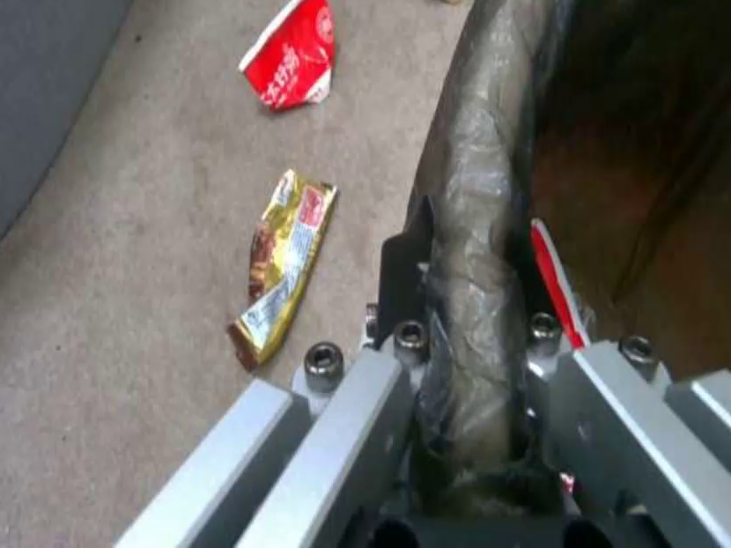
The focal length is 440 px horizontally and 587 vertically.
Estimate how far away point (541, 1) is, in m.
0.14
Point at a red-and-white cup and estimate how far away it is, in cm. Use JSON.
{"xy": [291, 55], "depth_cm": 61.1}
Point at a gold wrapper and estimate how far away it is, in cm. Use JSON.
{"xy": [283, 265], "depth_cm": 48.0}
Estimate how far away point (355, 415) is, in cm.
7.8
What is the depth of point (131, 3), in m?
0.74
